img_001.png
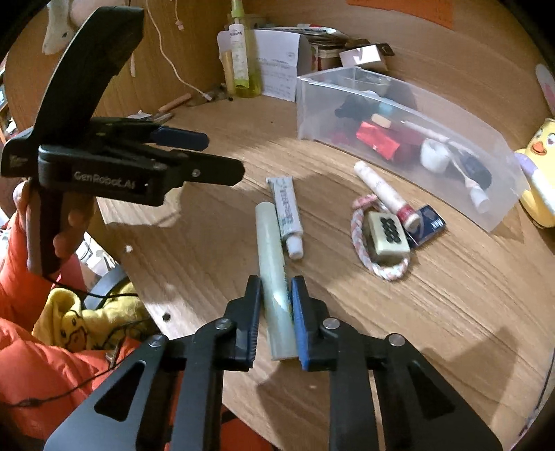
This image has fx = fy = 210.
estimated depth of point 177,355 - 63 mm.
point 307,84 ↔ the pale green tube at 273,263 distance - 178 mm.
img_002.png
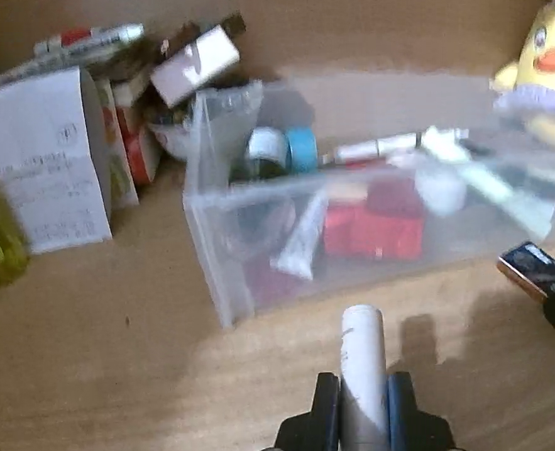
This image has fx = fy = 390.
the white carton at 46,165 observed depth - 248 mm.
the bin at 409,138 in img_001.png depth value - 153 mm.
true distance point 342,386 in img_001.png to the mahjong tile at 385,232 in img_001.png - 108 mm.
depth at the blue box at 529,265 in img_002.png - 155 mm.
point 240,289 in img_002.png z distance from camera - 189 mm.
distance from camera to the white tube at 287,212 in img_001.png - 149 mm.
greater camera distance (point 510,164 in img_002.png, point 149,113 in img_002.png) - Point 149,113 in img_002.png.
